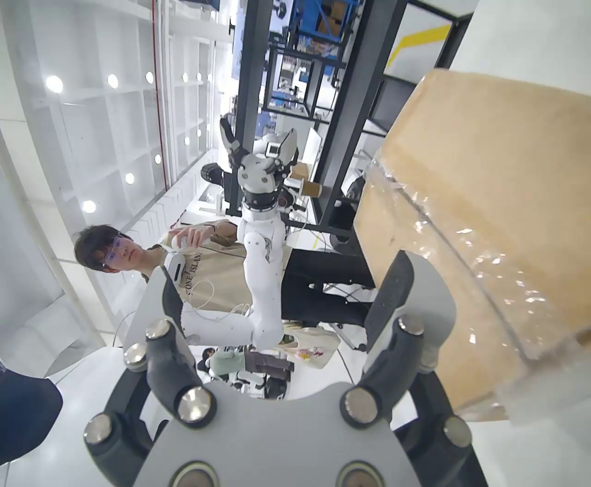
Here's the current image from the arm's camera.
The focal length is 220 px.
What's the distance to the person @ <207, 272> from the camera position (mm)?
928 millimeters.
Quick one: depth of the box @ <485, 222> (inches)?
6.6 inches.
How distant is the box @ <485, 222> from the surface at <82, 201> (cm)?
522.0 centimeters.
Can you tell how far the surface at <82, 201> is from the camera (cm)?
372.8 centimeters.
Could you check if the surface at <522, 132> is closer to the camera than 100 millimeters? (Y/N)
N.
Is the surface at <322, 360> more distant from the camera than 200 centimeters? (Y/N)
N.
